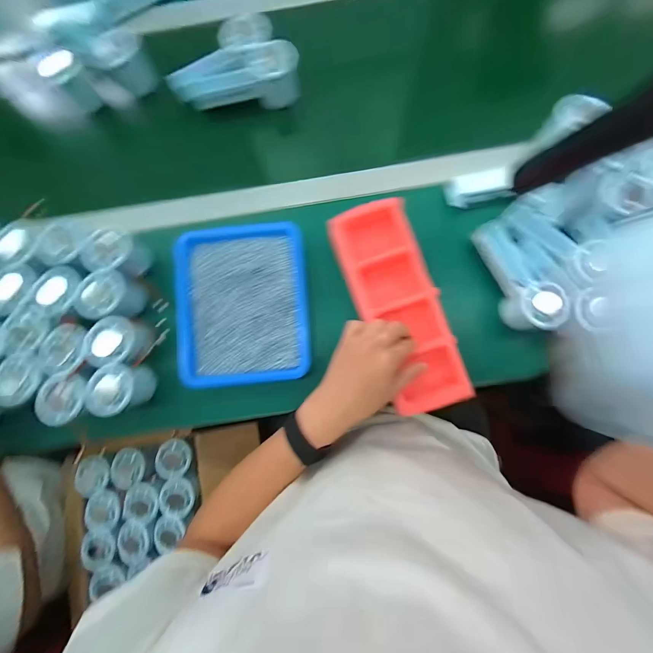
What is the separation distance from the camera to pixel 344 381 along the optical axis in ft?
1.08

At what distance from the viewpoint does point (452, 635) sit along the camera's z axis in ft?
0.49

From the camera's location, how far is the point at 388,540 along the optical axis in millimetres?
210

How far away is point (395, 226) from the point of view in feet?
1.25

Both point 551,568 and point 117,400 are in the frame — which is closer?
point 551,568

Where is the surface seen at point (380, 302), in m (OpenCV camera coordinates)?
(0.070, -0.031, 0.381)

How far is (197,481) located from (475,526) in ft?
1.41

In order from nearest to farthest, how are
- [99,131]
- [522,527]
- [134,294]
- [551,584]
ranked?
[551,584] < [522,527] < [134,294] < [99,131]

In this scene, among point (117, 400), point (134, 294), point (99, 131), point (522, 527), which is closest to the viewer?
point (522, 527)

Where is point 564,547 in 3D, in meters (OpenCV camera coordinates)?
(0.153, 0.142, 0.187)

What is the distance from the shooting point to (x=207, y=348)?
1.344 feet

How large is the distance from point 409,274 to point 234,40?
16.56 inches

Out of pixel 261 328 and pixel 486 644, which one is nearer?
pixel 486 644

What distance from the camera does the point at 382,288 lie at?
14.95 inches

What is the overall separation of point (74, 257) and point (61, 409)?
19.2cm

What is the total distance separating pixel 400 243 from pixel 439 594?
13.36 inches

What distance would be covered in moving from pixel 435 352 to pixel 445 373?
0.101ft

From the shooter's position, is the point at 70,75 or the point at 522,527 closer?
the point at 522,527

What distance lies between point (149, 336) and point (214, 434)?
0.21m

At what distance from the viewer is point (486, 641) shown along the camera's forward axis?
0.15 metres

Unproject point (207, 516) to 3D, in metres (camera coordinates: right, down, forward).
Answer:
(-0.138, 0.221, 0.339)

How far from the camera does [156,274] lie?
44.7cm

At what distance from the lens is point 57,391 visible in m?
0.35
